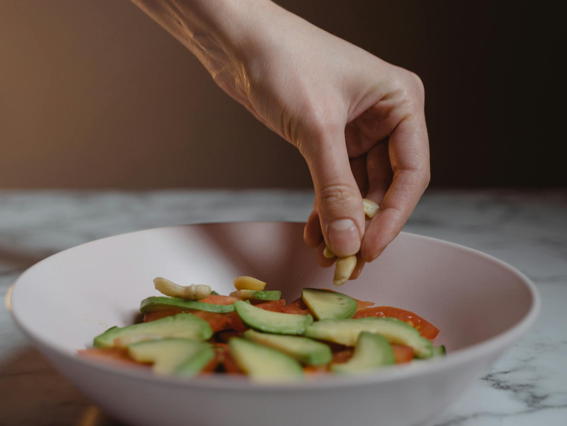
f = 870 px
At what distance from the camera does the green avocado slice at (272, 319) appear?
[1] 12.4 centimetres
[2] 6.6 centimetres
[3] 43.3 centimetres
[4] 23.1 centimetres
3
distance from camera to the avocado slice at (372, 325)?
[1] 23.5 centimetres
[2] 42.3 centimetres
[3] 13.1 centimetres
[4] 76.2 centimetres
2
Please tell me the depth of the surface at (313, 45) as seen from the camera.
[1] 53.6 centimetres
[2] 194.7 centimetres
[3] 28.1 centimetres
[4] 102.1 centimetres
1
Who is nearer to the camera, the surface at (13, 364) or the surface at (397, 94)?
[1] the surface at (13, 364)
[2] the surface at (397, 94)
1
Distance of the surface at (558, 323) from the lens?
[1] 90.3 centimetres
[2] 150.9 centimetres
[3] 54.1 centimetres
3
